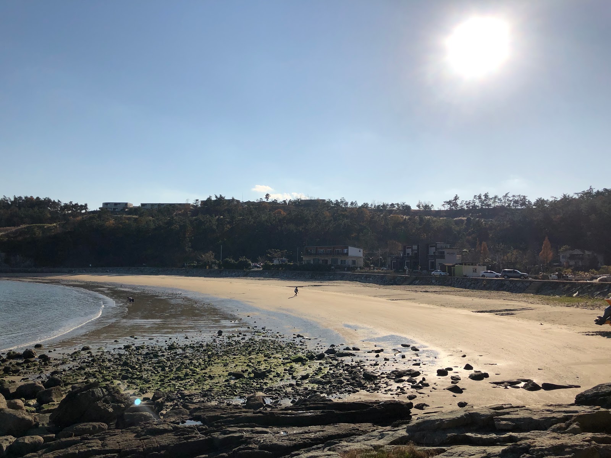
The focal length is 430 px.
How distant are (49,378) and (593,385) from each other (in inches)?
563

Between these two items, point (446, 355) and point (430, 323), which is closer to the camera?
point (446, 355)

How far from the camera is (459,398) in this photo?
32.6 ft

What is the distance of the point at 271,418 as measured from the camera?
820cm

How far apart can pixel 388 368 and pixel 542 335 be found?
7.95 meters

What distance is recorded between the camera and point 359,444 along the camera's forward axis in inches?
266

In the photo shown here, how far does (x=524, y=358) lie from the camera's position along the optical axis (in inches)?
534

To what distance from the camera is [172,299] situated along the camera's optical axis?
39.0m

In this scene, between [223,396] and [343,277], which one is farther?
[343,277]

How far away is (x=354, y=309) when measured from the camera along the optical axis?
93.4ft

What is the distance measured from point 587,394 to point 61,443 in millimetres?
9759

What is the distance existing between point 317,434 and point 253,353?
28.4 feet

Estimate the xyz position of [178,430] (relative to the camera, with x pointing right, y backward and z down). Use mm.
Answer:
(-2405, -8070, 3804)

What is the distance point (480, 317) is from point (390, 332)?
20.5ft

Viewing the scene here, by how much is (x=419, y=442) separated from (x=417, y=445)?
0.09 meters

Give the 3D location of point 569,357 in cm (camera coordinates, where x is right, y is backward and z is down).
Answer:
(821, -1330, 400)

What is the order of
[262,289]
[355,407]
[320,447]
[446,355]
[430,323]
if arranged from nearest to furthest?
[320,447], [355,407], [446,355], [430,323], [262,289]

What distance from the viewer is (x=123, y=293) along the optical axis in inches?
1834

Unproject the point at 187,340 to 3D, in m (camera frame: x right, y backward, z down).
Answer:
(-5.12, -18.56, 4.85)

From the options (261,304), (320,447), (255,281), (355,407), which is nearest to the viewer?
(320,447)

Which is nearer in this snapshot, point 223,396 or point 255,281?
point 223,396

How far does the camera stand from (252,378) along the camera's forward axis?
12266 mm

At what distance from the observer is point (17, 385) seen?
11.7 m
